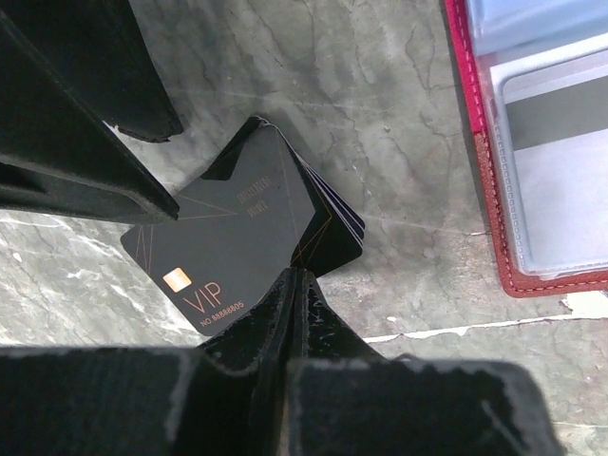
What's the distance between the spot at (486, 51) and the spot at (595, 277) (centimetres)? Just the number. Answer: 7.6
What's the depth to the spot at (486, 51) (centimetres)? Just the number. Answer: 10.2
I want to know how far the spot at (44, 300) is from the camera. (in centimetres) Just the number. Answer: 20.7
Where along the depth axis is the spot at (533, 289), counting from the camera (centimetres)? Just the number. Answer: 13.0
If you stretched a string from the spot at (545, 56) straight to the spot at (454, 258), how long would it be (centimetres)? Just the number. Answer: 6.6
